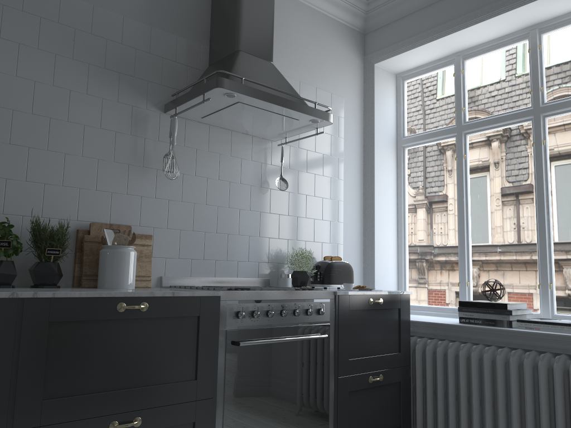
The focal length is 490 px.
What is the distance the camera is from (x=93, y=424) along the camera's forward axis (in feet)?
6.17

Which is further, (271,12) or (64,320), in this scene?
(271,12)

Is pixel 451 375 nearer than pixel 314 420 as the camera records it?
No

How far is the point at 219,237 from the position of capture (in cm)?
306

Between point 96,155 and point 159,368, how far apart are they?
1.18 metres

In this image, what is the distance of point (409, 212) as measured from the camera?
13.4 feet

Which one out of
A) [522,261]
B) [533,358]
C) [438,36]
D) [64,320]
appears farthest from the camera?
[438,36]

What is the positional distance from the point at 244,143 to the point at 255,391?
1.58 meters

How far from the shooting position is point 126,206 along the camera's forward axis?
268 cm

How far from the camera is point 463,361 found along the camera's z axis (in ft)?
9.77

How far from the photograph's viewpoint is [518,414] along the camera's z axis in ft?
8.91

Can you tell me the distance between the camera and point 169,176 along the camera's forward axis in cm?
287

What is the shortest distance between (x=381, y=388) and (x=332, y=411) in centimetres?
44

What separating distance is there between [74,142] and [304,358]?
64.4 inches

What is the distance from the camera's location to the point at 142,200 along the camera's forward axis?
274 cm

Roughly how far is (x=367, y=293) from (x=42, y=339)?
1.81 meters

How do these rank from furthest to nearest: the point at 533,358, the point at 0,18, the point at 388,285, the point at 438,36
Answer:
1. the point at 388,285
2. the point at 438,36
3. the point at 533,358
4. the point at 0,18

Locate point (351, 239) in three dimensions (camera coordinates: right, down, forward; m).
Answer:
(0.51, 0.20, 3.85)

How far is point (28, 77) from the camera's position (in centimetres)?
241

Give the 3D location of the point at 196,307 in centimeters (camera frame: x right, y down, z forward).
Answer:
(-40, 42, 221)

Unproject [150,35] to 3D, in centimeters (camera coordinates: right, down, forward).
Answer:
(-78, -103, 286)

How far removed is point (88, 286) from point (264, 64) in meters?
1.60
